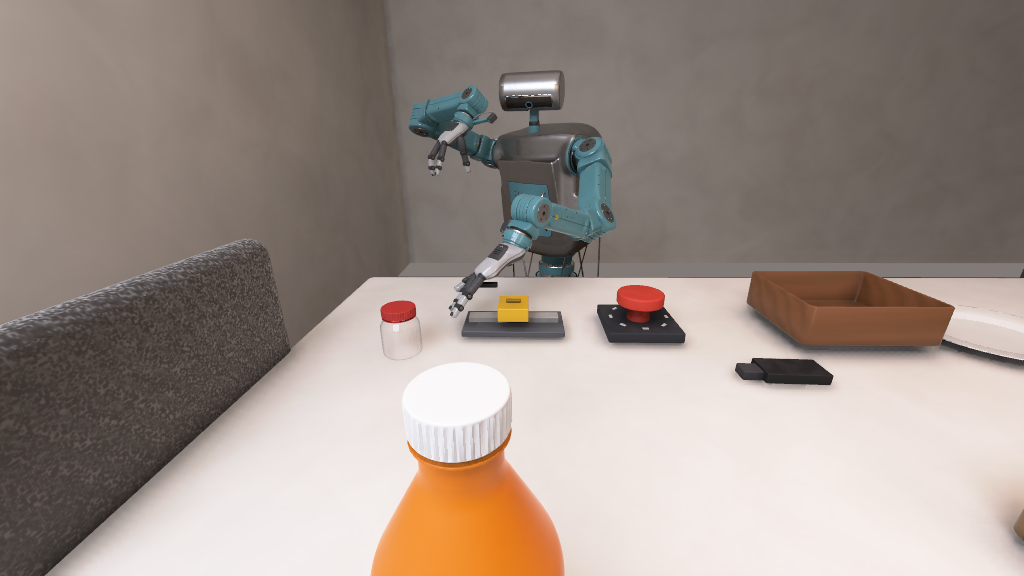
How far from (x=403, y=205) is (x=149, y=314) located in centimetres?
330.3

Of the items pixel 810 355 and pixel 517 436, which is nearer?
pixel 517 436

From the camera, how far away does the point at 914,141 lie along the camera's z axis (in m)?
3.324

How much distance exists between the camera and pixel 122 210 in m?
1.105

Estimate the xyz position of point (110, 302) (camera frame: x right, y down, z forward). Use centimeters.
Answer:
(-43.0, 1.6, 43.2)

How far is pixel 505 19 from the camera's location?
3.120 meters

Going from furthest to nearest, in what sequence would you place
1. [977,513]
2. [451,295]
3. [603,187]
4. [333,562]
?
[603,187], [451,295], [977,513], [333,562]

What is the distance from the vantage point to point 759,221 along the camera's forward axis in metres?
3.594

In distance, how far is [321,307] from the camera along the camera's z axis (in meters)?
2.180

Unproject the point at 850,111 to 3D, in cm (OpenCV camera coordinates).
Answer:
(273.7, -142.7, 326.2)

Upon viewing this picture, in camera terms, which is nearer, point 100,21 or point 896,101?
point 100,21

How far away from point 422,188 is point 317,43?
153.4 cm

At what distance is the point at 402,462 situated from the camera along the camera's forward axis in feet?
1.602

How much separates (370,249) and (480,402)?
2.914 metres

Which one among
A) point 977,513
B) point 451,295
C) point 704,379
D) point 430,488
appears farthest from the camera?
point 451,295

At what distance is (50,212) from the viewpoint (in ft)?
3.077

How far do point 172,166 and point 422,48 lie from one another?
249.8 centimetres

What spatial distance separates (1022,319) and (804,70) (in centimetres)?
322.6

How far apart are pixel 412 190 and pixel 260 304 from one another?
10.206ft

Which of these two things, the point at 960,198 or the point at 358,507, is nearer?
the point at 358,507

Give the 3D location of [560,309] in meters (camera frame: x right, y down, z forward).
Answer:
(0.110, 0.049, 0.915)

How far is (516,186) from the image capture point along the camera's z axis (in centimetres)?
147.0

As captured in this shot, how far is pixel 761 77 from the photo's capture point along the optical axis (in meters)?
3.199
